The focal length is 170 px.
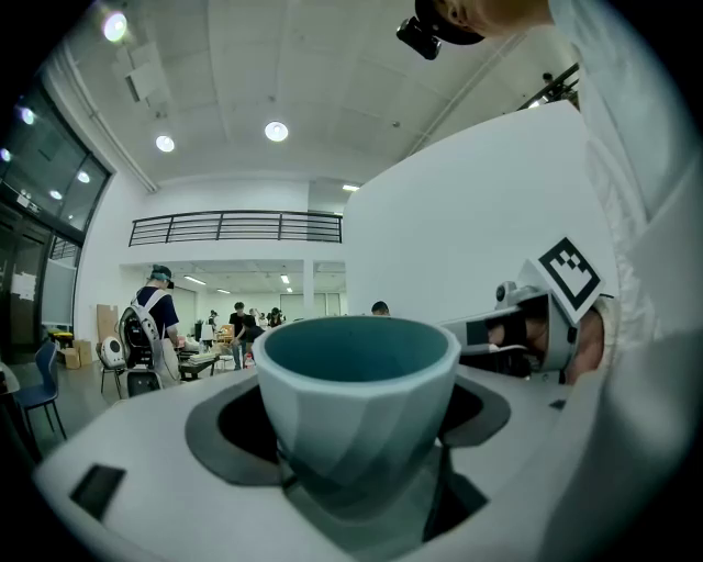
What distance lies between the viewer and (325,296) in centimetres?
726.5

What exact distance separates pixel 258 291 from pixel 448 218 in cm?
738.2

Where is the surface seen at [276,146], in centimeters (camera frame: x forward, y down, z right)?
(382.1, -399.6, -223.5)

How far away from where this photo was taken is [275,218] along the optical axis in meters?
3.757

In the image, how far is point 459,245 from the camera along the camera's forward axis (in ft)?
3.828

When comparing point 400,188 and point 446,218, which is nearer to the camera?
point 446,218

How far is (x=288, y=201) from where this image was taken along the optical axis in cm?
404.1

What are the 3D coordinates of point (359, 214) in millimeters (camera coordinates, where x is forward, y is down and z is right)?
(3136, -1336, 145)

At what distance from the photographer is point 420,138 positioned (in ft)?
12.900

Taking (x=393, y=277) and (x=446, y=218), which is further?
(x=393, y=277)

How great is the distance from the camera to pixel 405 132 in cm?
383.1

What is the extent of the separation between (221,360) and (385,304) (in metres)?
3.779

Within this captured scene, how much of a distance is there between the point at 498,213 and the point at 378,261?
166.3cm

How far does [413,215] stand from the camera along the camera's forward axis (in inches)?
65.28

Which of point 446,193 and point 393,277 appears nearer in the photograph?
point 446,193

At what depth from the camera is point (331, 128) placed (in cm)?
373.5

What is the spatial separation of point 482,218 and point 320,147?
5.344 meters
